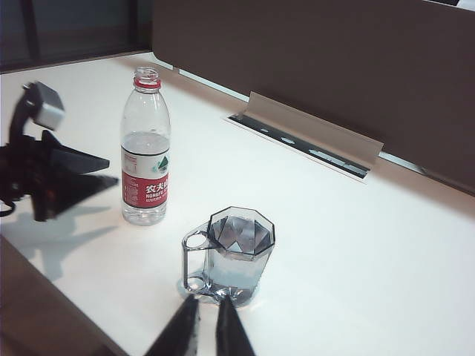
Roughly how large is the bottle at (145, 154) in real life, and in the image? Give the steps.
Actual size ≈ 22.8 cm
Edges: (145, 67), (145, 225)
Size in pixels = 225 - 67 = 158 px
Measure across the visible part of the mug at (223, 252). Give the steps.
Actual size ≈ 11.6 cm
Edges: (206, 294), (243, 208)
Size in pixels = sqrt((243 - 206)^2 + (294 - 208)^2) = 94 px
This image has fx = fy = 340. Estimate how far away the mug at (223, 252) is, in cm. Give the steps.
Depth = focal length * actual size / size in pixels = 340 * 11.6 / 94 = 42.0 cm
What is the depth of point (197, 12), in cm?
97.7
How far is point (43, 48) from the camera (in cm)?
289.0
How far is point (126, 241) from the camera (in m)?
0.482
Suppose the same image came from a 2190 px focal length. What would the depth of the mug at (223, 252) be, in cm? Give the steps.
Depth = focal length * actual size / size in pixels = 2190 * 11.6 / 94 = 270.3 cm
